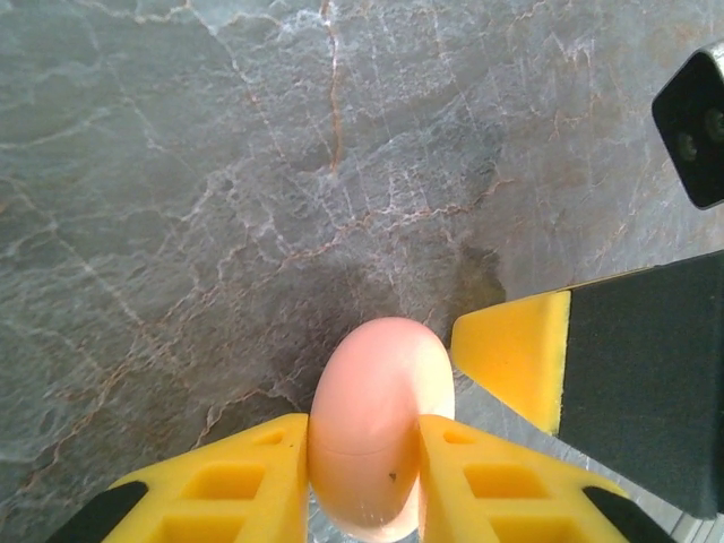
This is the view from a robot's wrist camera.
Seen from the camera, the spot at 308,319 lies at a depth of 4 inches.
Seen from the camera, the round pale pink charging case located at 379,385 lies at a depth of 3 inches.
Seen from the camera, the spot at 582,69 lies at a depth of 7 inches.
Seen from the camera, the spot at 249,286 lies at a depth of 4 inches.
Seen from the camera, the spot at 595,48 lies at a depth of 7 inches.
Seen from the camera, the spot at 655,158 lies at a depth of 10 inches.
